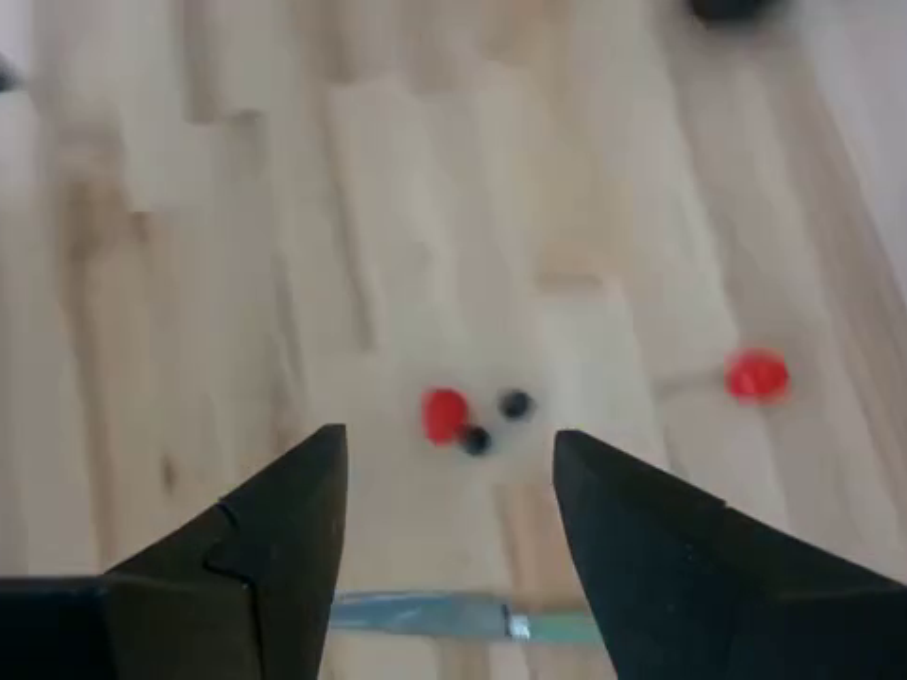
> Does the direction the gripper faces take it within 3.3 cm of the red berry seen at (444, 414)?
No
> How far does the arm still need to advance before the fingertips are even with the red berry seen at (444, 414)? Round it.
The red berry seen at (444, 414) lies ahead of the gripper tips, along the gripper axis, by 17 cm.
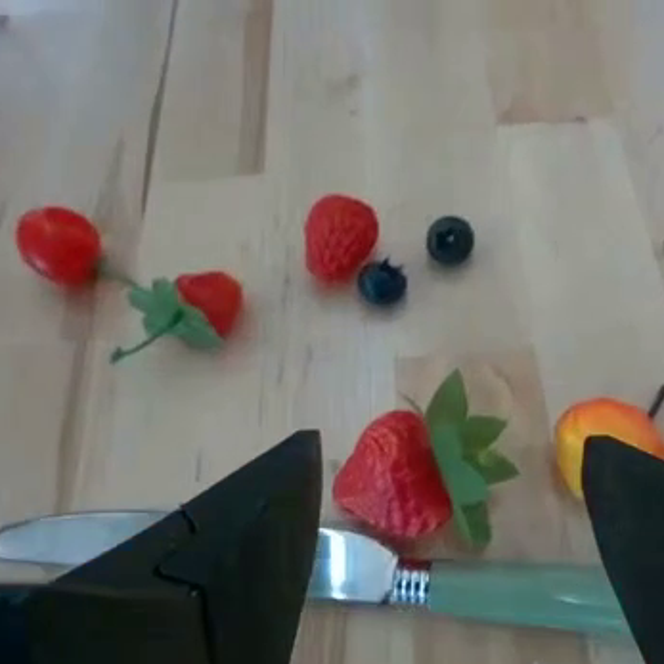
> How far does the arm still need to advance before the fingertips are even with the green leafy cap seen at (454, 456)? Round it.
The green leafy cap seen at (454, 456) lies ahead of the gripper tips, along the gripper axis, by 3 cm.
